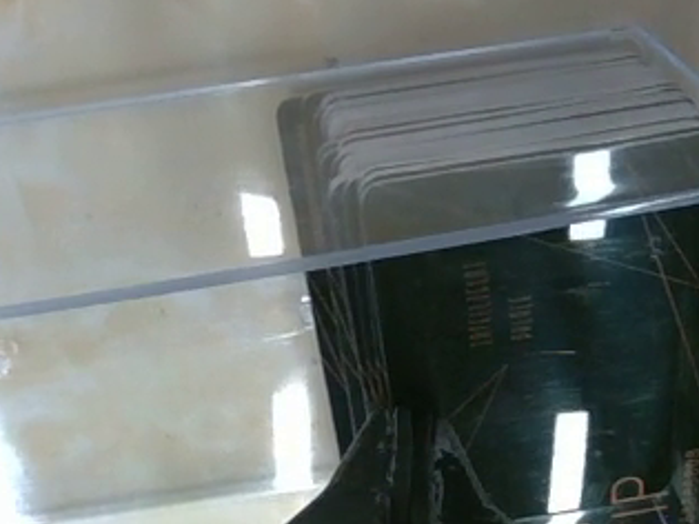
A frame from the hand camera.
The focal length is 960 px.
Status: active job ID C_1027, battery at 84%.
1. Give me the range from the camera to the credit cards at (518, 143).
13 cm
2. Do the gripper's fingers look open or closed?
Closed, or nearly closed
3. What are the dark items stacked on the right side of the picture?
A stack of cards
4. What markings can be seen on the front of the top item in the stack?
It has thin copper-coloured lines and lettering on a dark background.
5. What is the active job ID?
C_1027
